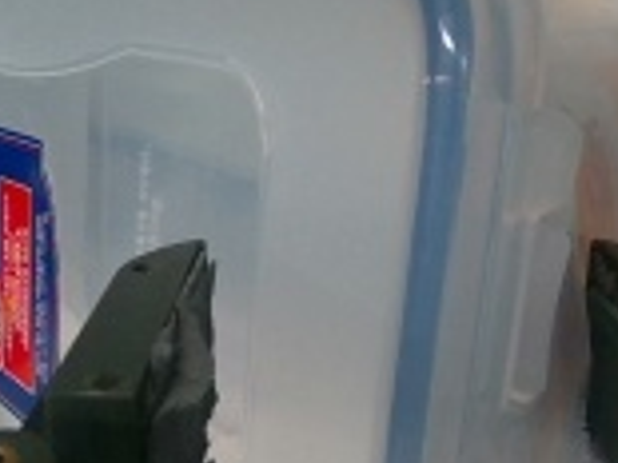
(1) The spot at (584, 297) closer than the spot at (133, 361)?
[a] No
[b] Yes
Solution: a
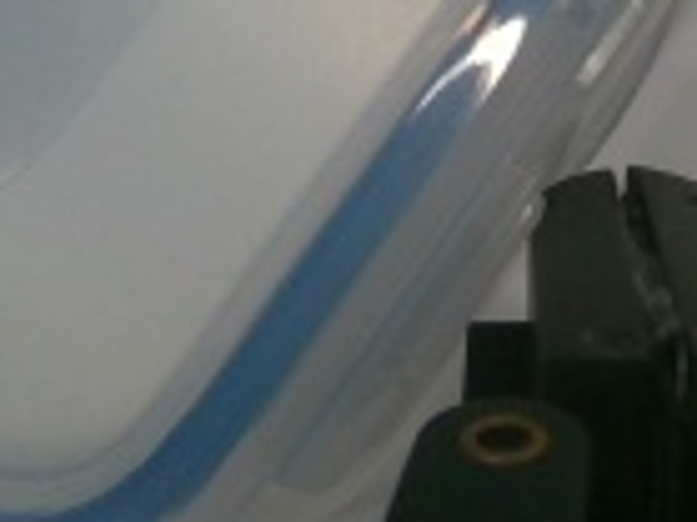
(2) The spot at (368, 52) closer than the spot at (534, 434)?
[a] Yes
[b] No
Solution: b
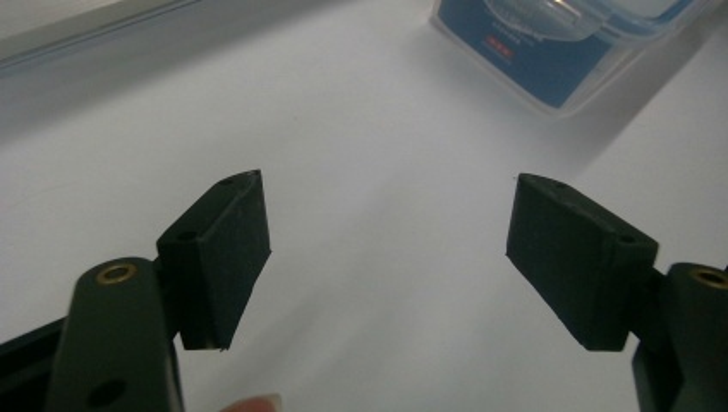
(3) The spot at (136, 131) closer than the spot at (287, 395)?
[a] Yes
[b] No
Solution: b
